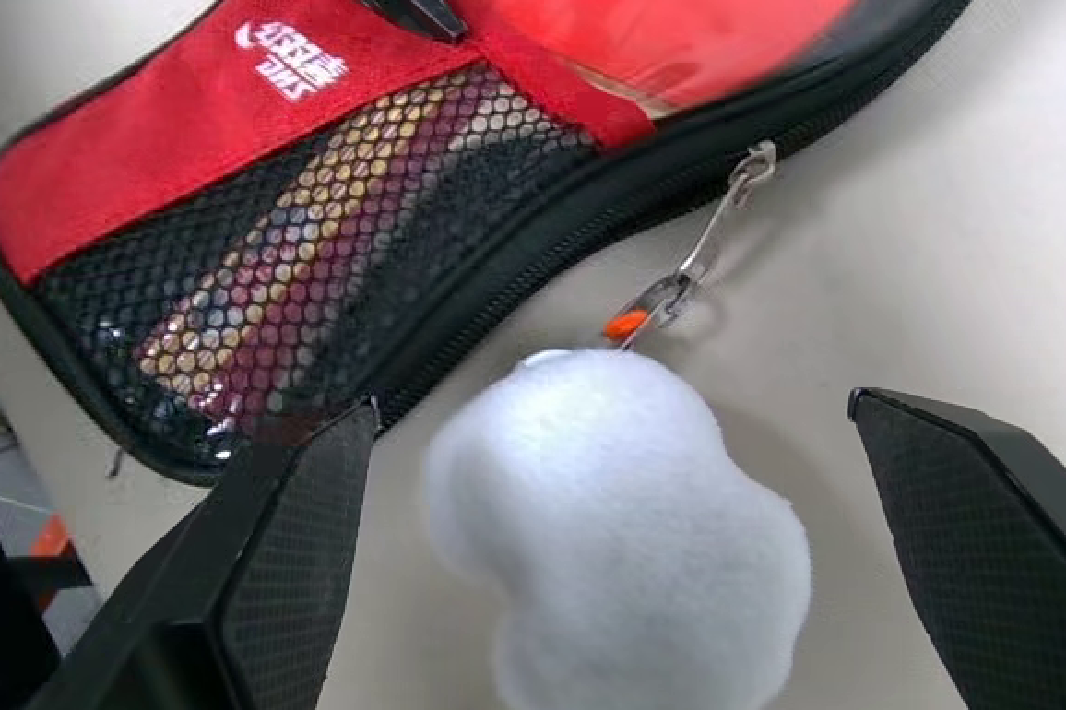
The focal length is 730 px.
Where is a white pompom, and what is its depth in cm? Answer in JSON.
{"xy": [648, 568], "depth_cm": 9.5}
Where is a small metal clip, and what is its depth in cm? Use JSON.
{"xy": [661, 303], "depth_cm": 14.7}
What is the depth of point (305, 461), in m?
0.08
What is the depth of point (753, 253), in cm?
14.8
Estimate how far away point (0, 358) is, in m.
0.18
